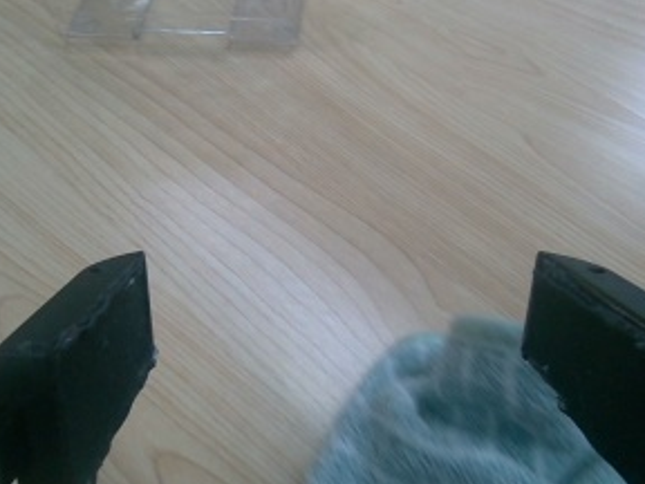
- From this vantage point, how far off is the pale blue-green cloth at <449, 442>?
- The depth is 13.7 cm.
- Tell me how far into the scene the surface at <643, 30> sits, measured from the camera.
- 30.8 cm from the camera.
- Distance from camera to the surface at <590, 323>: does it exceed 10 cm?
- nope
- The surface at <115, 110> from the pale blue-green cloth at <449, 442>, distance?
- About 23.2 cm apart.
